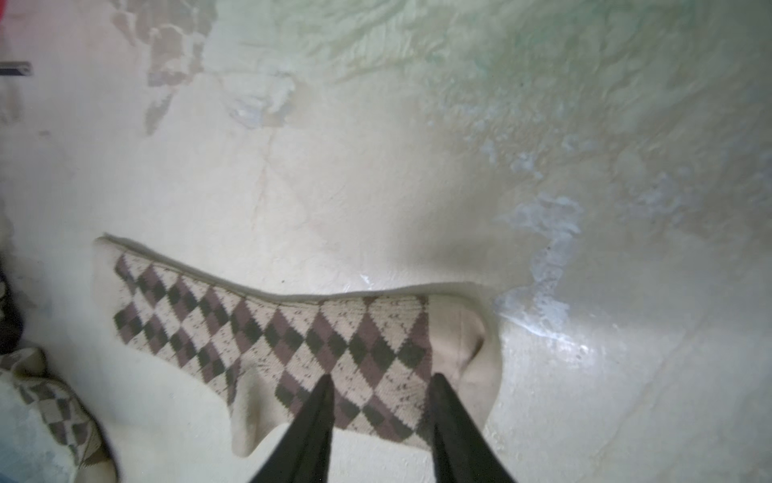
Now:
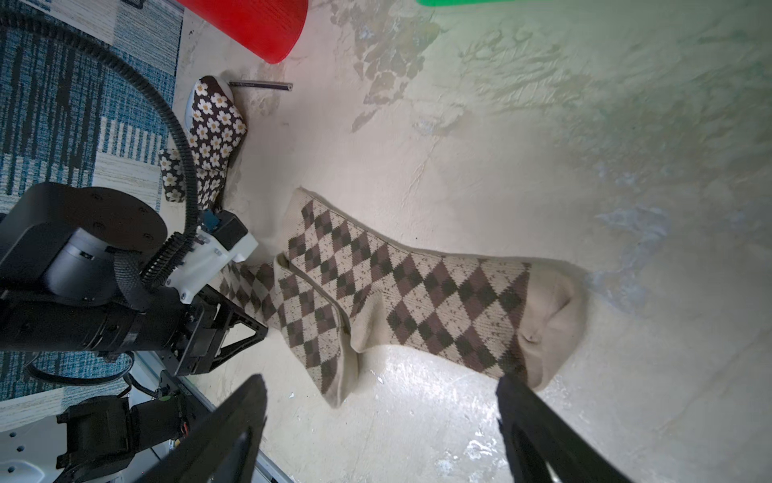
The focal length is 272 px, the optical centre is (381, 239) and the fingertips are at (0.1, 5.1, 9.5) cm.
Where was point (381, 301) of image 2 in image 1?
[259, 378]
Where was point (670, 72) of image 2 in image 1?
out of view
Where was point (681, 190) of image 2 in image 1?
[588, 169]
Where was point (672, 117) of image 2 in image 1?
[566, 63]
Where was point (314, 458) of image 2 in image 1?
out of view
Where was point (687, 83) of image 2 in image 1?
[578, 8]
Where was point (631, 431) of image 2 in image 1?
[570, 462]
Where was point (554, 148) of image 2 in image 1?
[427, 127]
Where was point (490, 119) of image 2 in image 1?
[334, 92]
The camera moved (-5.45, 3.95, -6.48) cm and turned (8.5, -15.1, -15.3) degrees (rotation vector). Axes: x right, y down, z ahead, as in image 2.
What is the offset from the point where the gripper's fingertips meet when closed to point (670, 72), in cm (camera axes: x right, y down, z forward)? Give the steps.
In image 1: out of view, so can't triangulate
Depth by eye ≈ 15.5 cm
Right of the camera ≈ 16.6 cm
Down from the camera ≈ -8.9 cm
From the fingertips = (right, down, depth) − fingertips = (16.6, -8.9, 15.5) − (0.1, 5.1, 9.5) = (16.5, -14.0, 6.0) cm
Would closing now pinch that exact spot? no
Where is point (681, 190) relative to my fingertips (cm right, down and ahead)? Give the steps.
In image 1: (588, 169)
Lens distortion: small
Without the rotation = (588, 169) rotated by (-8.5, 15.1, 15.3) degrees = (739, 280)
Disparity in y = 280 − 190 = 90 px
Pixels from centre = 280 − 239 = 41 px
Depth = (focal length × move down − pixels from centre × move ahead) / disparity = (272 × 3.95 − 41 × (-6.48)) / 90 = (1074.4 − (-265.68)) / 90 = 1340.08 / 90 = 14.9 cm
Right of the camera ≈ 16.6 cm
Down from the camera ≈ -2.5 cm
From the fingertips = (right, down, depth) − fingertips = (16.6, -2.5, 14.9) − (0.1, 5.1, 9.5) = (16.5, -7.6, 5.4) cm
Would closing now pinch that exact spot? no
